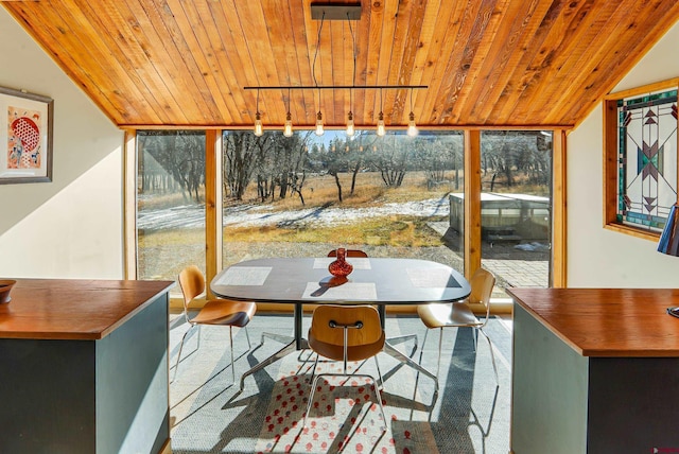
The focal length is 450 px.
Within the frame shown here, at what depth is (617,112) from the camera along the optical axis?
3518 millimetres

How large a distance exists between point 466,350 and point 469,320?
62 centimetres

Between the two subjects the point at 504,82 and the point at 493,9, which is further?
the point at 504,82

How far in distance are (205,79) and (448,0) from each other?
1925 millimetres

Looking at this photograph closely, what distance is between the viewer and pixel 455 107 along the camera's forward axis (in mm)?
3930

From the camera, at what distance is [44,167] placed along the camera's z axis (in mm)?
3312

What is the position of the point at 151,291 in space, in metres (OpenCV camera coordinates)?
(-0.88, 0.30, 2.09)

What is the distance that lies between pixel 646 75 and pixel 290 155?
3.05 metres

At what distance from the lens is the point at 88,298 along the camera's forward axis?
1988mm

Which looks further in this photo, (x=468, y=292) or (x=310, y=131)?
(x=310, y=131)

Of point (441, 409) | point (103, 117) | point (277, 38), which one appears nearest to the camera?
point (441, 409)

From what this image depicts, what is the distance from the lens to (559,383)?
169 cm

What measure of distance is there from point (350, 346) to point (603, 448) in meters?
1.35

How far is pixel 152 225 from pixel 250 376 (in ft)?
7.49

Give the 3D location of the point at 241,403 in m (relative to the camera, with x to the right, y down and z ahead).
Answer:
(-0.60, 1.07, 2.72)

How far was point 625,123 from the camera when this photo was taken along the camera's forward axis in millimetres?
3422

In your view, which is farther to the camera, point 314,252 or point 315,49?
point 314,252

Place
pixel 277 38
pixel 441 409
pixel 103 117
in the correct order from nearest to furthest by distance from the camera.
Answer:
pixel 441 409
pixel 277 38
pixel 103 117

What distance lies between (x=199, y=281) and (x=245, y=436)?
1.33 meters

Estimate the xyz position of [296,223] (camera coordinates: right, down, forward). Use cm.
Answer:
(-45, -4, 469)

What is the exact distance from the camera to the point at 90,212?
154 inches

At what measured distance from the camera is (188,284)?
3184 millimetres

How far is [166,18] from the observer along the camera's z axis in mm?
2957
